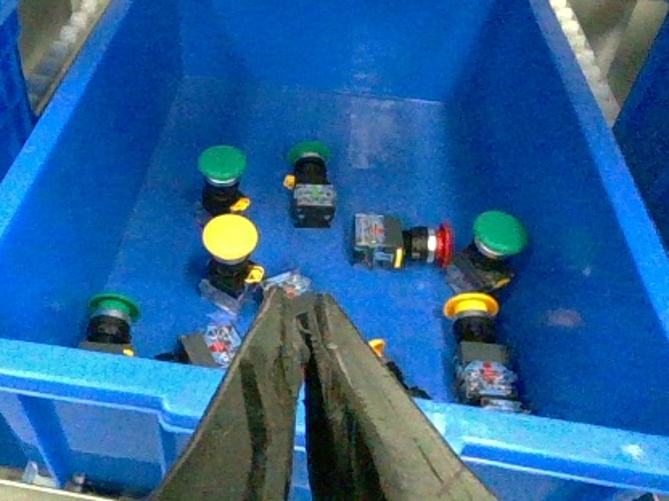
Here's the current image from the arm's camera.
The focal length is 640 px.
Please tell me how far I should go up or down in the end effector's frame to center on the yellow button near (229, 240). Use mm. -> down 200 millimetres
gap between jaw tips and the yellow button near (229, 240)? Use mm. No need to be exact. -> 349 millimetres
